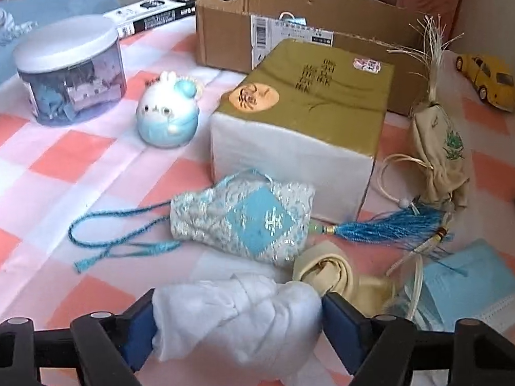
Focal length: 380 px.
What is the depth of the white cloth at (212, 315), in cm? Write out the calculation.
Actual size ≈ 5.7 cm
Edge pixels: (152, 298), (315, 346)
Apparent size = √((315 - 152)² + (346 - 298)²) = 170 px
Depth = focal length × actual size / apparent size = 380 × 5.7 / 170 = 12.7 cm
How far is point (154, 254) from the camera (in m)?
0.22
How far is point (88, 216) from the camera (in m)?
0.23
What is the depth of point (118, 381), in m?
0.06
